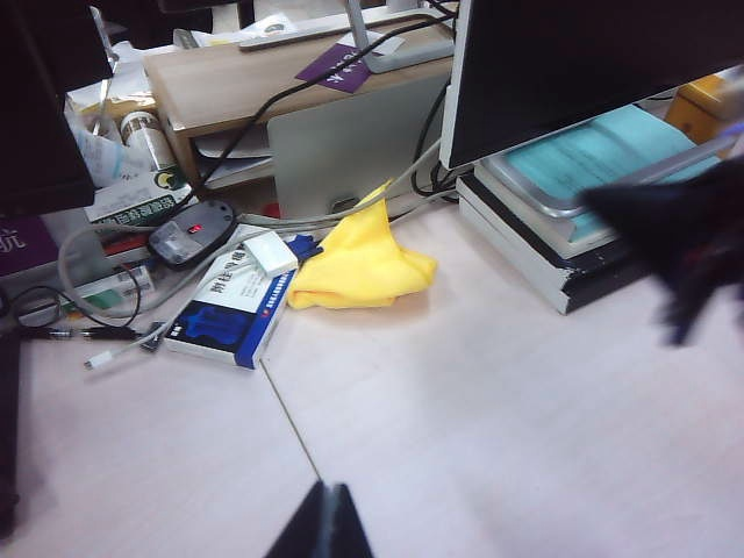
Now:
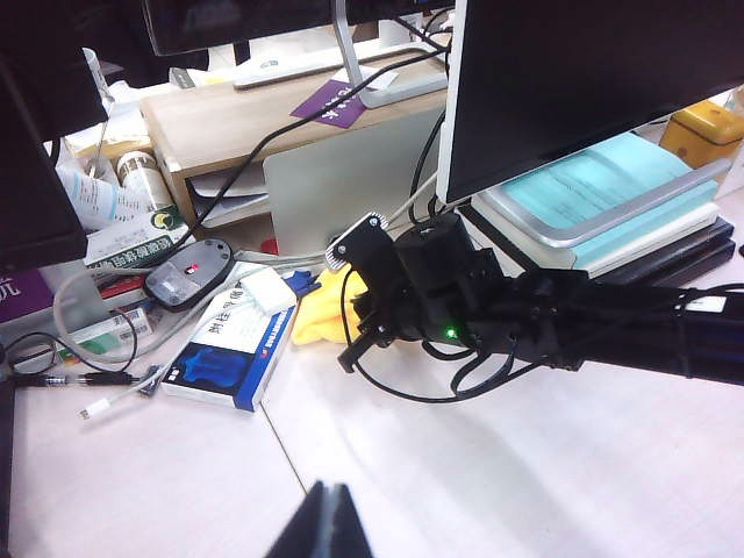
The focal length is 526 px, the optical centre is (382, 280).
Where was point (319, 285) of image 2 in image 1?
[321, 249]
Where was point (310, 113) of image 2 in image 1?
[315, 76]
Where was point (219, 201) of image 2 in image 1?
[222, 162]
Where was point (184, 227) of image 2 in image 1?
[187, 187]
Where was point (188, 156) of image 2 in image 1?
[192, 116]
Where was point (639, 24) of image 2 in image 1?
out of view
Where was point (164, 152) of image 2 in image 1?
[168, 112]
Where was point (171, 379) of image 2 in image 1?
[173, 335]
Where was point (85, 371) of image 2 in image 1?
[89, 325]
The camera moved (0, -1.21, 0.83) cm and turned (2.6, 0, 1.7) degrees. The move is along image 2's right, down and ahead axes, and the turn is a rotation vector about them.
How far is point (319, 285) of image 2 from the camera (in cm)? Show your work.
Match in image 1: (321, 249)
Lens distortion: small
With the camera's turn undone = (321, 249) rotated by (-2.6, 0, -1.7) degrees = (321, 275)
Parallax in y = 275 - 285 = -10 px
Pixels from centre = 275 - 280 = -5 px
Depth = (focal length × move down - pixels from centre × move ahead) / parallax = (526 × (-1.21) - (-5) × 0.83) / (-10) = (-636.46 - (-4.15)) / (-10) = -632.31 / (-10) = 63.2 cm
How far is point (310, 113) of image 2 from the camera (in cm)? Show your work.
Match in image 1: (315, 76)
Lens distortion: small
With the camera's turn undone = (315, 76) rotated by (-2.6, 0, -1.7) degrees = (311, 105)
Parallax in y = 105 - 113 = -8 px, too small to triangulate
Estimated depth ≈ 70.8 cm
